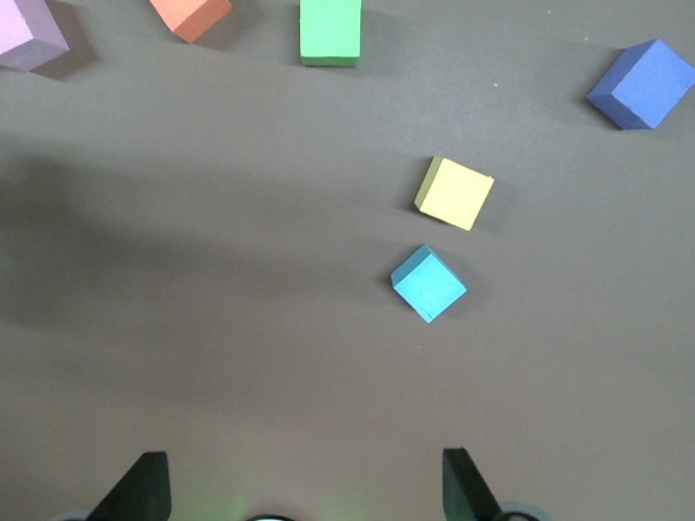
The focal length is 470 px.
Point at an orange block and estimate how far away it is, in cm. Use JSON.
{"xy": [189, 15], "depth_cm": 45.9}
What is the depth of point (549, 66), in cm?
50.7
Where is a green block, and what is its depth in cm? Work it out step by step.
Pixel: (330, 19)
Endpoints: (300, 31), (360, 31)
Apparent size = 360 − 300 = 60 px
True size ≈ 5.9 cm
Depth = focal length × true size / apparent size = 470 × 5.9 / 60 = 46.2 cm
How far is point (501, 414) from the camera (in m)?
0.636
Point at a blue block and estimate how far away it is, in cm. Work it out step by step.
Pixel: (648, 79)
Endpoints: (614, 61), (671, 109)
Apparent size = √((671 − 614)² + (109 − 61)²) = 75 px
True size ≈ 7.8 cm
Depth = focal length × true size / apparent size = 470 × 7.8 / 75 = 48.9 cm
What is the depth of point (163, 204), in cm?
57.6
